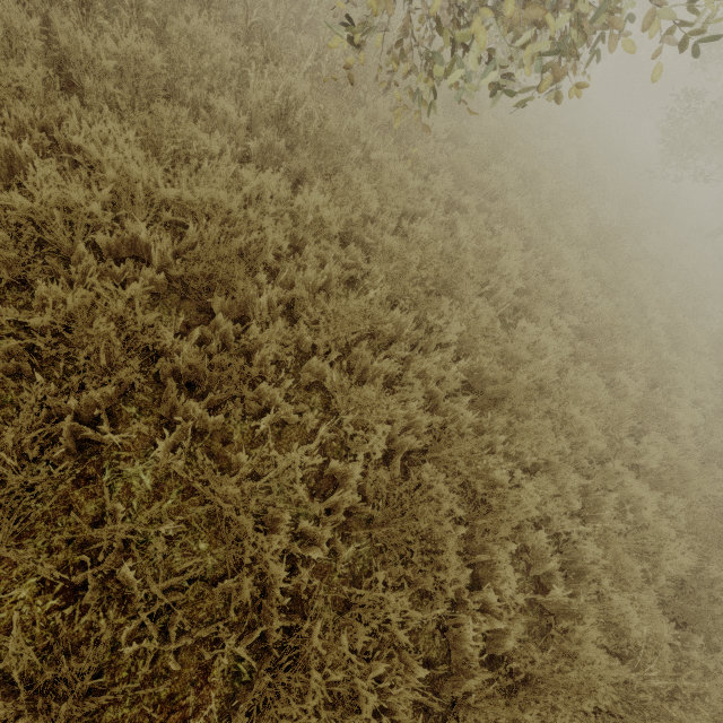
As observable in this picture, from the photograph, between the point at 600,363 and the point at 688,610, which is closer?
the point at 688,610

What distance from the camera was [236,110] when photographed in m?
4.65

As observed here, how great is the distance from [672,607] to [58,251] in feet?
23.5

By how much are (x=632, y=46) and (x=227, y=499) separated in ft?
16.1

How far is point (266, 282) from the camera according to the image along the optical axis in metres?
3.46

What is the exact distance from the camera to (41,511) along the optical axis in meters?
2.11

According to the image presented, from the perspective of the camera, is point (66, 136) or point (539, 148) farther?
point (539, 148)

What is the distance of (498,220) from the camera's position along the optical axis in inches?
263

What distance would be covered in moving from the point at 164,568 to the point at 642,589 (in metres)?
4.21

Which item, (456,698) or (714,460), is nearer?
(456,698)

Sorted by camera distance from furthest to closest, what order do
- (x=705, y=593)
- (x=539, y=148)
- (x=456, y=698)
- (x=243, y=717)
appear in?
(x=539, y=148)
(x=705, y=593)
(x=456, y=698)
(x=243, y=717)

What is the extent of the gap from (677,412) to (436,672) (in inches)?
214

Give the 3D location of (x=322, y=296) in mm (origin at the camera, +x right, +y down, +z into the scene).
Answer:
(-374, -624, 3473)

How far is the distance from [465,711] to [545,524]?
188 centimetres

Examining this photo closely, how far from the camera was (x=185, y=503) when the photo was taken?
8.09ft

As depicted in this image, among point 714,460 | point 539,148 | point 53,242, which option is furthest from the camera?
point 539,148

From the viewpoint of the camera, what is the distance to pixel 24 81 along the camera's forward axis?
3.21 metres

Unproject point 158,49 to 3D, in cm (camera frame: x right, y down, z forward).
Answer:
(-231, -355, 411)

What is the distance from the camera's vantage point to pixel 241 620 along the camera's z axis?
2289mm

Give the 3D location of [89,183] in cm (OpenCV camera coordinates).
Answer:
(-254, -166, 338)

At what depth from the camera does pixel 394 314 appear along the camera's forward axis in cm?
402

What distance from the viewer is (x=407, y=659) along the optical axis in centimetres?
243

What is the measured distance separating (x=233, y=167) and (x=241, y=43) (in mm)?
2555
